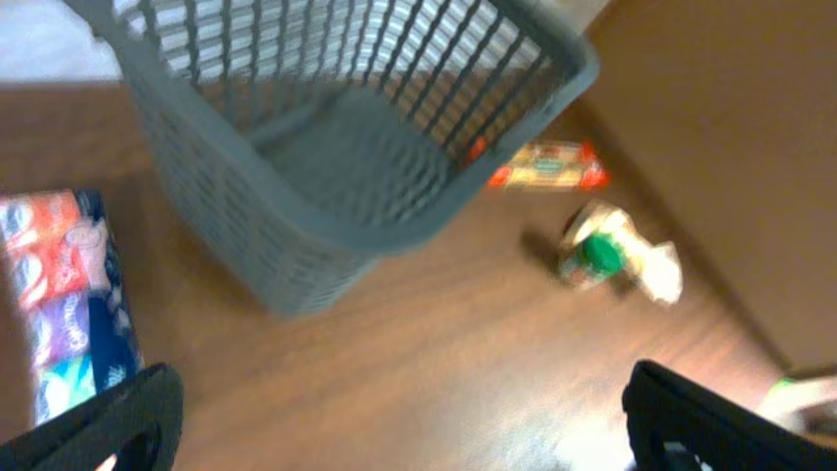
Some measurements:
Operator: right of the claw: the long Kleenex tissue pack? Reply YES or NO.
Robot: NO
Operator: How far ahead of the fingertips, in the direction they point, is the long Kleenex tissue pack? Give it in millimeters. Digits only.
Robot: 250
